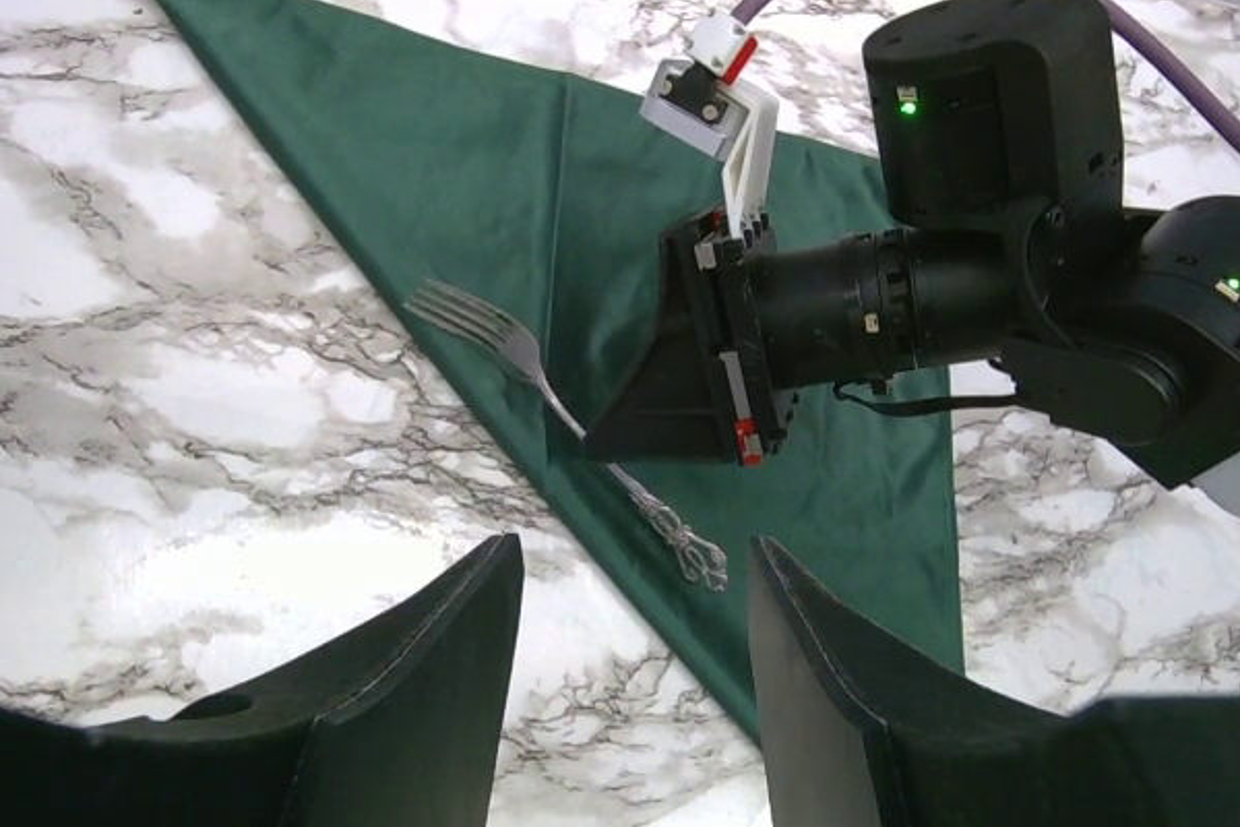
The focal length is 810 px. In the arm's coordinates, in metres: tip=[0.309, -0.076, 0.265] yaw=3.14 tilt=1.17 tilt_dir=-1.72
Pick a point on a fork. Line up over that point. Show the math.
Fork: pixel (447, 309)
Going straight down, the gripper lands at: (492, 630)
Gap right in the image ≈ -0.030 m
Gap up in the image ≈ 0.154 m
Image right, in the arm's axes = (cos(yaw), sin(yaw)) = (cos(3.14), sin(3.14)) = (-1.000, 0.002)
Image up, in the arm's axes = (-sin(yaw), cos(yaw)) = (-0.002, -1.000)
Move = gap right × image right + gap up × image up = -0.030 × (-1.000, 0.002) + 0.154 × (-0.002, -1.000) = (0.030, -0.154) m
New position = tip + move = (0.309, -0.076) + (0.030, -0.154) = (0.339, -0.230) m
Distance to move = √(0.030² + (-0.154)²) = 0.157 m
Lined up before the move (within 0.02 m)? 0.157 ≥ 0.02, so no
